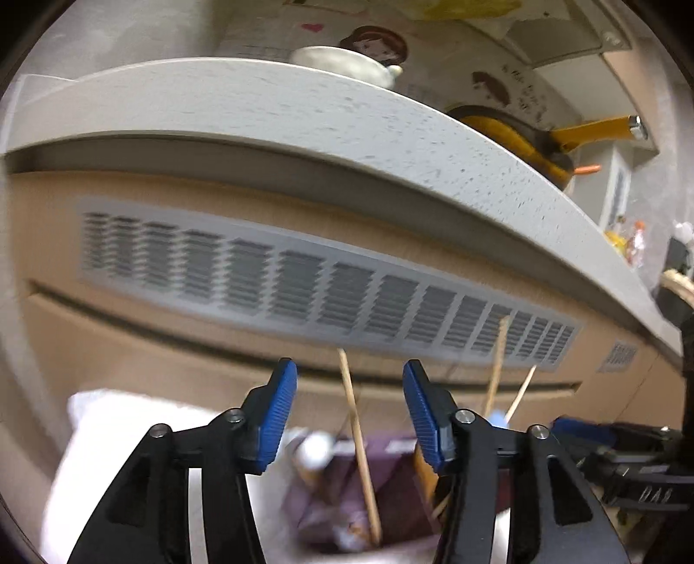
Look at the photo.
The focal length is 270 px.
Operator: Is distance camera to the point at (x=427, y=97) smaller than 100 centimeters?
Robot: yep
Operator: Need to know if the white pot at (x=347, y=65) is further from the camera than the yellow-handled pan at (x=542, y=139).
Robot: nope
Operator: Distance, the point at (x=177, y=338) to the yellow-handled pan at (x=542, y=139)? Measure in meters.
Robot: 0.566 meters
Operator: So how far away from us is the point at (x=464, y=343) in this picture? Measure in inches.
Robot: 9.2 inches
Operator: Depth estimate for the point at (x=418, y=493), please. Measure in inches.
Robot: 6.1 inches
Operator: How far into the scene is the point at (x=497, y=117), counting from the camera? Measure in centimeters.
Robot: 31.9 centimeters
